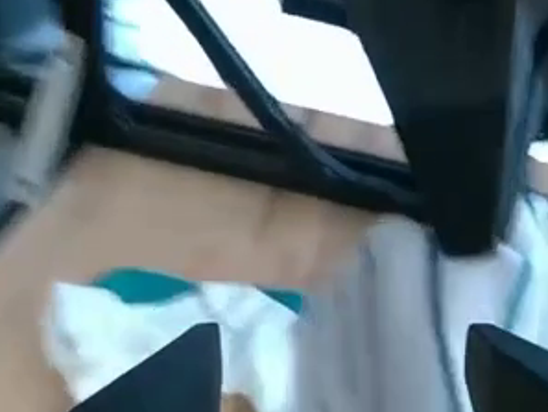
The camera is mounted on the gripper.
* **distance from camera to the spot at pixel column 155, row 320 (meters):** 0.404
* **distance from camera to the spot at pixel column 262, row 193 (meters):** 0.579
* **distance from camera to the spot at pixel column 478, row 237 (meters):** 0.127
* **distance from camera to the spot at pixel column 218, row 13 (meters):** 0.523
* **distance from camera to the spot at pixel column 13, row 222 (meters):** 0.498
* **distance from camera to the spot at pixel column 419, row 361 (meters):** 0.127
